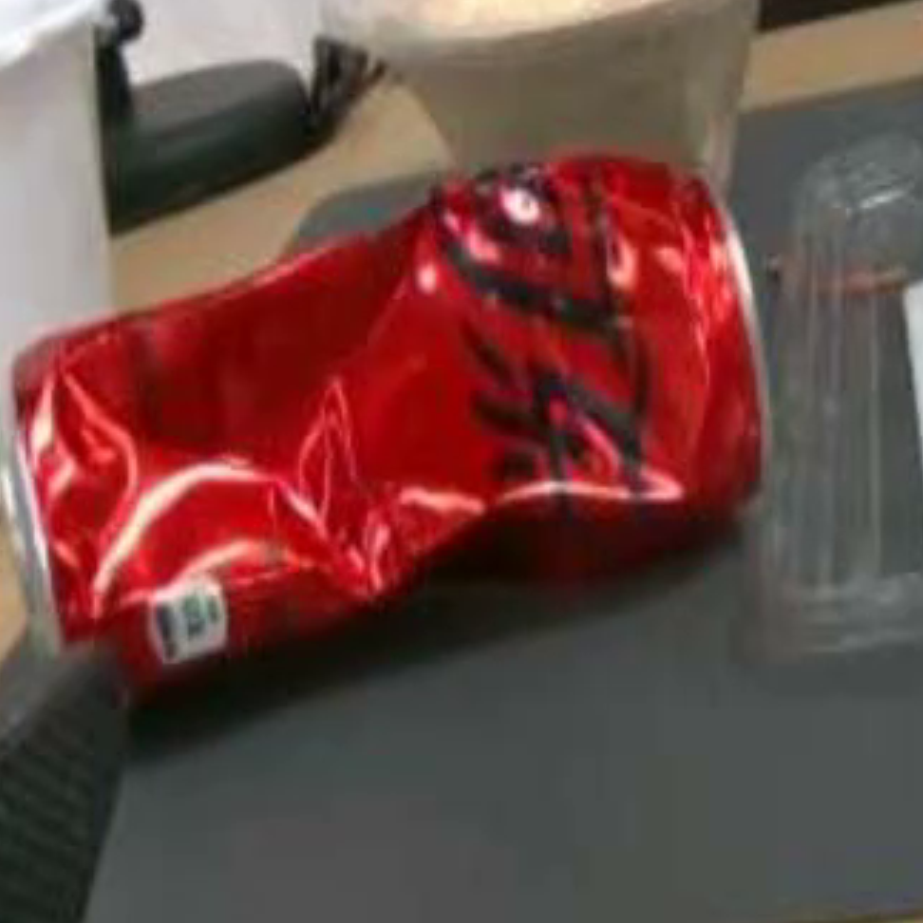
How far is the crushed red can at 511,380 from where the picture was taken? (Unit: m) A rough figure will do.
0.26 metres, roughly.
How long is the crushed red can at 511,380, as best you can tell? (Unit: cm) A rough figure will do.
My estimate is 14 centimetres.
